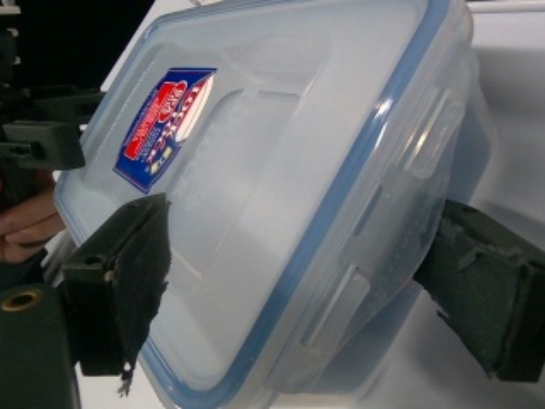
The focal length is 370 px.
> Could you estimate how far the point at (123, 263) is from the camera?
About 7.2 cm from the camera.
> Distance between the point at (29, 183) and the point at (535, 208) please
Best guess: 27.5 cm.
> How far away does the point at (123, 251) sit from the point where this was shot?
Its depth is about 7.2 cm.
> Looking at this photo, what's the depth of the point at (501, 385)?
The camera is 9.8 cm from the point at (501, 385).
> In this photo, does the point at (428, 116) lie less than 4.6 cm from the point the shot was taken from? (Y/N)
N.
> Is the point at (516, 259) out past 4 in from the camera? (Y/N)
N.
